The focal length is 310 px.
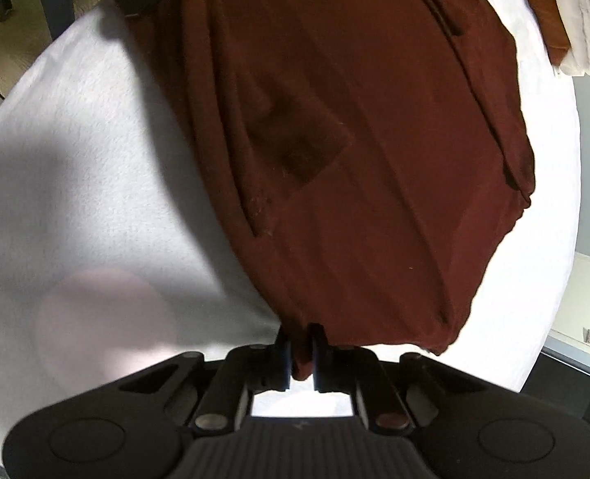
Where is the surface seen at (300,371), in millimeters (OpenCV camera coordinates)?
(2, 58, 127)

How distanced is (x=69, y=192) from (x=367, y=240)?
0.125 metres

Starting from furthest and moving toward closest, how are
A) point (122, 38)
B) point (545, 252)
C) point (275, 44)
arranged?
point (545, 252), point (275, 44), point (122, 38)

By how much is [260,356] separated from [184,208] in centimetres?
5.9

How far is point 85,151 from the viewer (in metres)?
0.085

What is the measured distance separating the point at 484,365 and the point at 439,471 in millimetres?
431

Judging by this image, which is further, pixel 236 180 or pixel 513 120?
pixel 513 120

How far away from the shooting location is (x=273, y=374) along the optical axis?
0.091 metres

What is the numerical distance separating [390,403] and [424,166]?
140 millimetres

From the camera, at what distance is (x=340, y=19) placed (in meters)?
0.111

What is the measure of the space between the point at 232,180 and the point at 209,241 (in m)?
0.026

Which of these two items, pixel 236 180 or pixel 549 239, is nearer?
pixel 236 180

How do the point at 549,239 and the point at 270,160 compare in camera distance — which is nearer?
the point at 270,160

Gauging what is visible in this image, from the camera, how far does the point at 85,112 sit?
81mm

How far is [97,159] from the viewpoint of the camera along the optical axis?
0.088 m

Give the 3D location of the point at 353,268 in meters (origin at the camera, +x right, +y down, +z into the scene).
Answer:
(0.027, 0.013, 0.138)

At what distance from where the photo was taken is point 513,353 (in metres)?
0.468

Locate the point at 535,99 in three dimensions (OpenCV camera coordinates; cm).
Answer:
(32.1, -19.8, 28.9)

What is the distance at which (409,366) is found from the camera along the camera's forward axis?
0.258 ft

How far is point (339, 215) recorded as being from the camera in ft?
0.426

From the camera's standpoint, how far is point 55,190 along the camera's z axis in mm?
81

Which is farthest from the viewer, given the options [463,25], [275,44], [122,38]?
[463,25]

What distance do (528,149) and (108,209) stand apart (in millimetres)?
354
